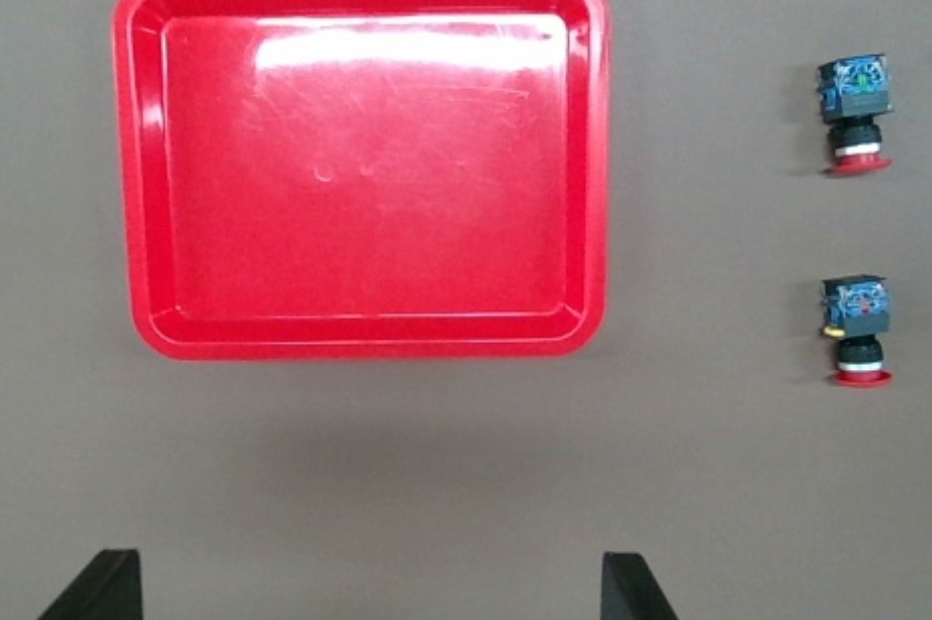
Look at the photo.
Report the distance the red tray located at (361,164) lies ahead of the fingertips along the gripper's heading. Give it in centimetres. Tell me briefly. 41.3 cm or so.
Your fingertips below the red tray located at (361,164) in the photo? Yes.
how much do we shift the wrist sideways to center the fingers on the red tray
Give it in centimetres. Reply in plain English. 3.5 cm to the left to line up with the red tray.
